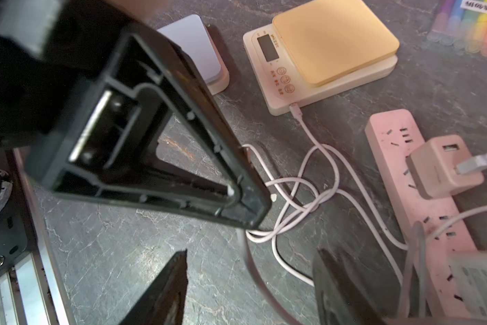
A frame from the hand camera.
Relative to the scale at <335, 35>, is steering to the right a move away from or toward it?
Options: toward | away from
toward
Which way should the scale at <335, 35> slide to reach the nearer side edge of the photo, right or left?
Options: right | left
right
